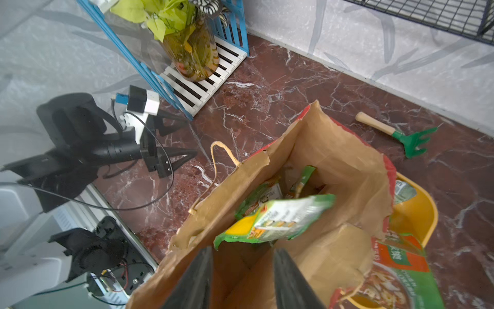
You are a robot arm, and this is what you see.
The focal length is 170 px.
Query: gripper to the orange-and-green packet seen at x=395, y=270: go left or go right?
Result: Right
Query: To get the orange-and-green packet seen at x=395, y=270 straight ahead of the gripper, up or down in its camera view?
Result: Down
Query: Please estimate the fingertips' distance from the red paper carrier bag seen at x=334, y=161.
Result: Approx. 221mm
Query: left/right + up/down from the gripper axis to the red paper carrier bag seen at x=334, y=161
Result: 138mm right; 36mm down
